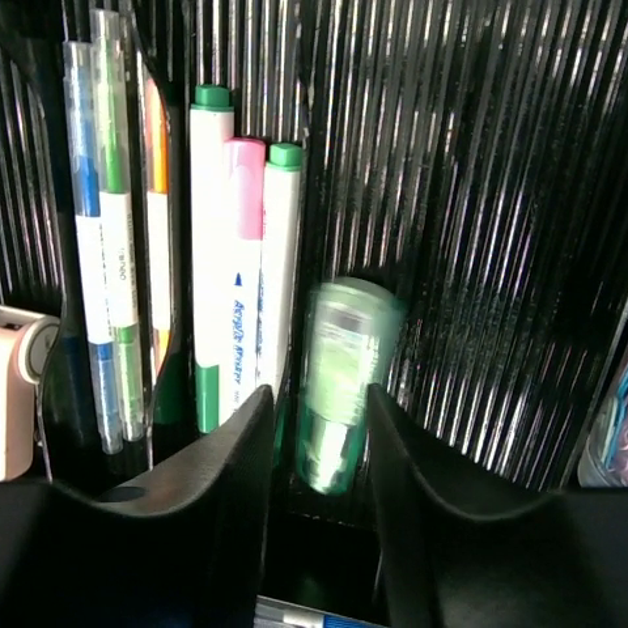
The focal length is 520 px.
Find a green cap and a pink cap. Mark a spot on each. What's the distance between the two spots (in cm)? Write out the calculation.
Green cap: pixel (212, 97), depth ≈ 15.0 cm
Pink cap: pixel (244, 153), depth ≈ 15.3 cm
Offset in the image plane ≈ 1.8 cm
Depth offset = 15.3 − 15.0 = 0.3 cm
Straight-line distance = √(offset in the image plane² + depth offset²) = √(1.8² + 0.3²) = 1.8 cm
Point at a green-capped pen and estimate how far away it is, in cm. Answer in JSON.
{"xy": [110, 85], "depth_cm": 15.5}
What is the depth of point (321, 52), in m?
0.14
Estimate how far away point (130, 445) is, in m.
0.21
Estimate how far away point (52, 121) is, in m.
0.16
